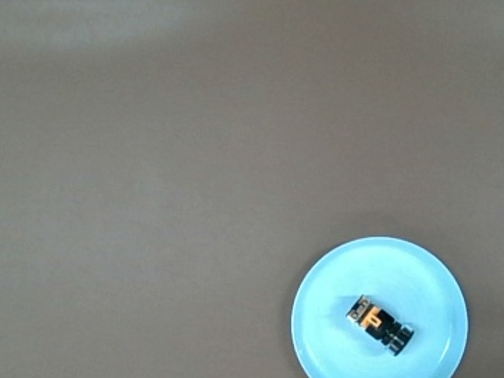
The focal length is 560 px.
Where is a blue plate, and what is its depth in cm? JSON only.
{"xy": [356, 371], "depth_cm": 59.9}
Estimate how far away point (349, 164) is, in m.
0.610
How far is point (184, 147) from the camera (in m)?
0.619
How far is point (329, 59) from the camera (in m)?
0.615
